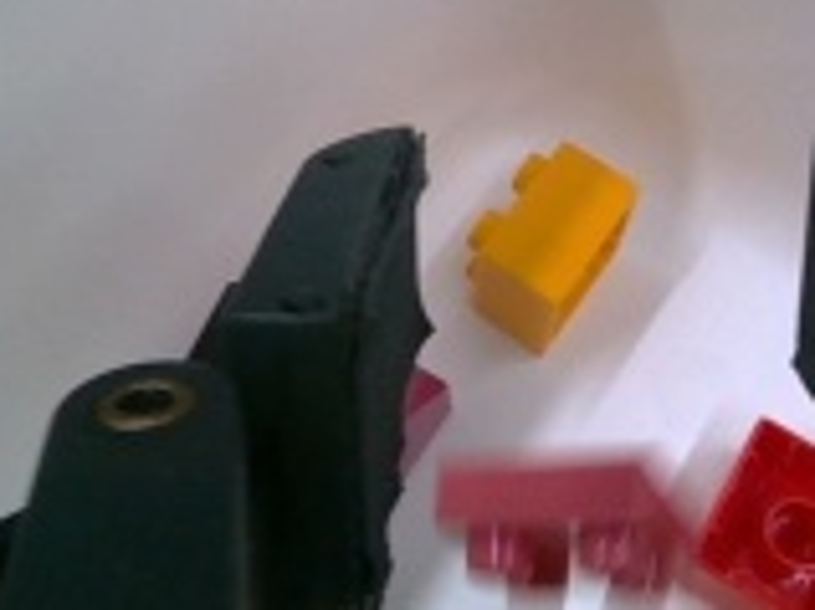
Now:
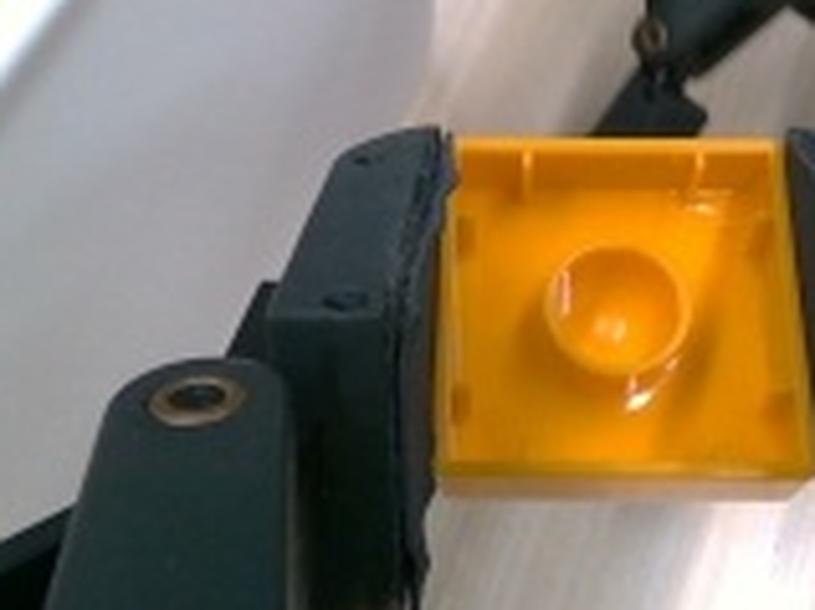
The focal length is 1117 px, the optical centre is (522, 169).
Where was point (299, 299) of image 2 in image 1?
on the gripper
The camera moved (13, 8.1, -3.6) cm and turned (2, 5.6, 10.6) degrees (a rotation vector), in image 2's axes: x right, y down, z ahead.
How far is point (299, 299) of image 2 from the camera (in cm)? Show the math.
In image 1: it moves with the camera, so can't triangulate
Depth by eye ~ 7.2 cm
